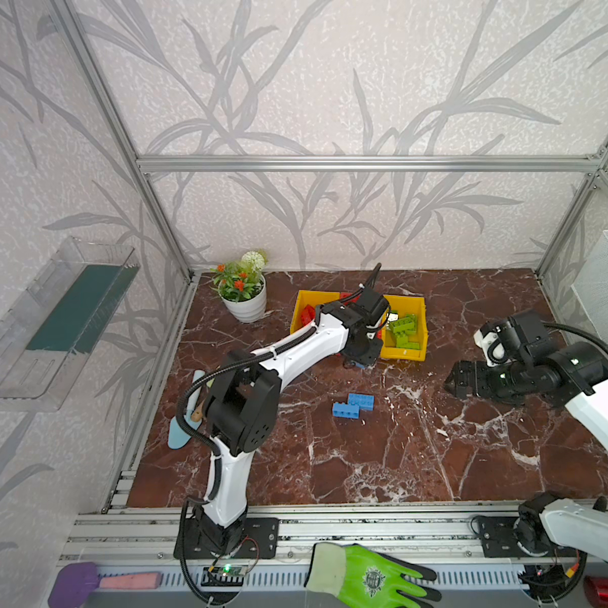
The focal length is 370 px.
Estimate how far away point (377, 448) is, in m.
0.869
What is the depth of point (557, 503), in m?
0.653
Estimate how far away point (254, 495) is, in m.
0.805
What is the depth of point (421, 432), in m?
0.894
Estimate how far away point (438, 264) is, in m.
1.261
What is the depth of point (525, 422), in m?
0.908
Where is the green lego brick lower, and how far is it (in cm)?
(404, 327), 104.1 cm
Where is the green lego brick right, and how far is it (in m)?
(402, 342), 1.024 m
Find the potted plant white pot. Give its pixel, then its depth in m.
(252, 310), 1.049 m
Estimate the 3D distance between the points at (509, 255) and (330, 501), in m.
0.928
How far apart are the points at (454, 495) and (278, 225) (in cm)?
85.5
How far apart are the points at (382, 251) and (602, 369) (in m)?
0.806
